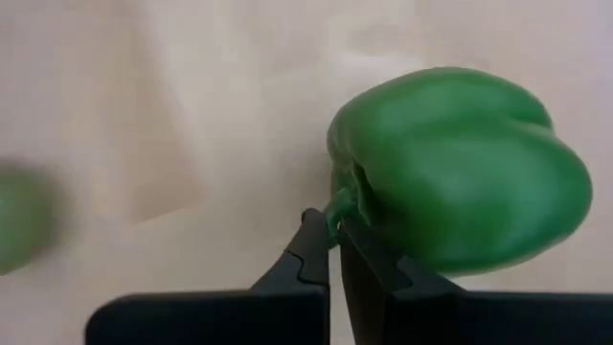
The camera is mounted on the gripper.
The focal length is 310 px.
how far away is the spot at 273,270 from the camera in this shot
I need it in centimetres. No need to be exact. -> Roughly 7 centimeters from the viewpoint.
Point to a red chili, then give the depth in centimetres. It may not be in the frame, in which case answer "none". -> none
